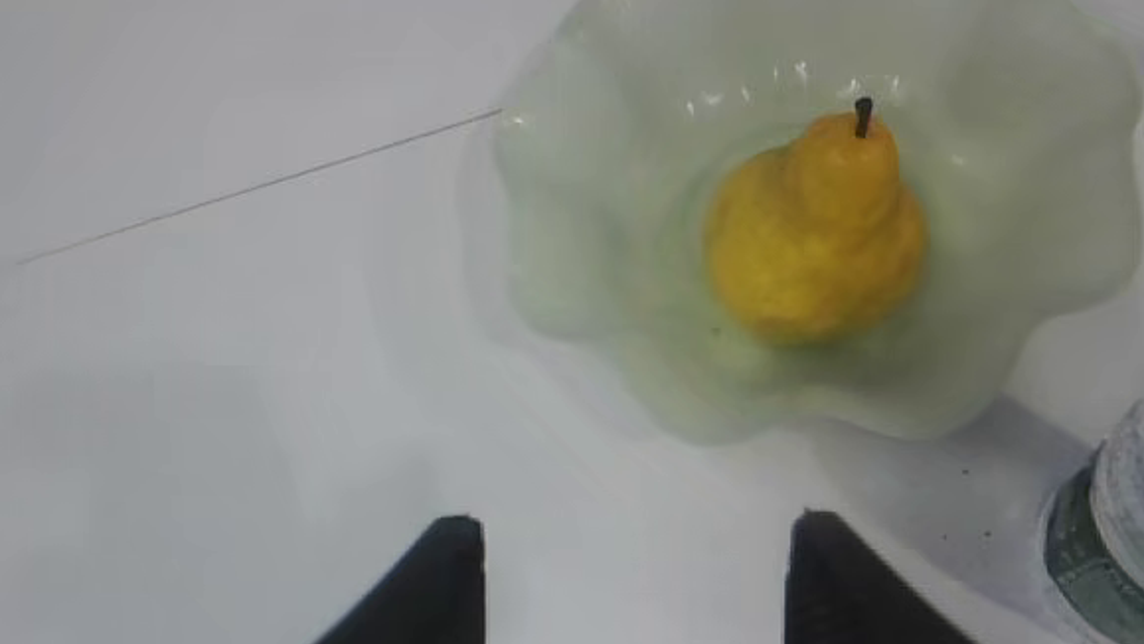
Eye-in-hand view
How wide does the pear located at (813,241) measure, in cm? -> 7.3
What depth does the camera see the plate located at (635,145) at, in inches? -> 15.7
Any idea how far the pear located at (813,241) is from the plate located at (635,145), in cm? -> 11.5
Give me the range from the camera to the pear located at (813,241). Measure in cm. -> 30.9
